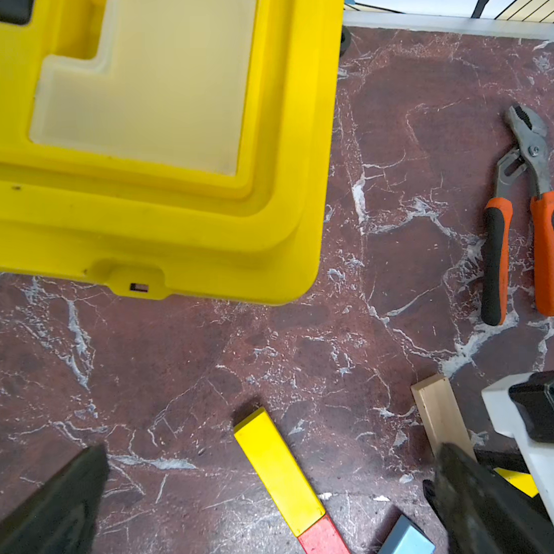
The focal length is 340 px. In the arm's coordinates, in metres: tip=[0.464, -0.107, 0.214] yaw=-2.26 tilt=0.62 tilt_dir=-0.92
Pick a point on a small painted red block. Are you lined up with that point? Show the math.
Small painted red block: pixel (321, 541)
Where the gripper would land, going straight down: (233, 364)
Gap right in the picture ≈ 0.069 m
Gap up in the picture ≈ -0.128 m
Picture right, in the arm's axes = (cos(yaw), sin(yaw)) = (cos(-2.26), sin(-2.26)) = (-0.636, -0.772)
Picture up, in the arm's axes = (-sin(yaw), cos(yaw)) = (0.772, -0.636)
Move = gap right × picture right + gap up × picture up = 0.069 × (-0.636, -0.772) + (-0.128) × (0.772, -0.636) = (-0.143, 0.028) m
Target = tip + move = (0.464, -0.107) + (-0.143, 0.028) = (0.321, -0.079) m
Distance to move = √((-0.143)² + 0.028²) = 0.146 m
Lined up (within 0.02 m)? 0.146 ≥ 0.02, so no
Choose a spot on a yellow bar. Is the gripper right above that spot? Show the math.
Yellow bar: pixel (258, 437)
Where the gripper would land, going straight down: (233, 364)
Gap right in the picture ≈ 0.019 m
Gap up in the picture ≈ -0.052 m
Picture right, in the arm's axes = (cos(yaw), sin(yaw)) = (cos(-2.26), sin(-2.26)) = (-0.636, -0.772)
Picture up, in the arm's axes = (-sin(yaw), cos(yaw)) = (0.772, -0.636)
Move = gap right × picture right + gap up × picture up = 0.019 × (-0.636, -0.772) + (-0.052) × (0.772, -0.636) = (-0.052, 0.018) m
Target = tip + move = (0.464, -0.107) + (-0.052, 0.018) = (0.412, -0.089) m
Distance to move = √((-0.052)² + 0.018²) = 0.055 m
Lined up (within 0.02 m)? 0.055 ≥ 0.02, so no
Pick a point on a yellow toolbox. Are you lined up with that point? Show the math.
Yellow toolbox: pixel (104, 142)
Where the gripper would land, going straight down: (233, 364)
Gap right in the picture ≈ -0.053 m
Gap up in the picture ≈ 0.092 m
Picture right, in the arm's axes = (cos(yaw), sin(yaw)) = (cos(-2.26), sin(-2.26)) = (-0.636, -0.772)
Picture up, in the arm's axes = (-sin(yaw), cos(yaw)) = (0.772, -0.636)
Move = gap right × picture right + gap up × picture up = -0.053 × (-0.636, -0.772) + 0.092 × (0.772, -0.636) = (0.105, -0.018) m
Target = tip + move = (0.464, -0.107) + (0.105, -0.018) = (0.569, -0.125) m
Distance to move = √(0.105² + (-0.018)²) = 0.107 m
Lined up (within 0.02 m)? 0.107 ≥ 0.02, so no
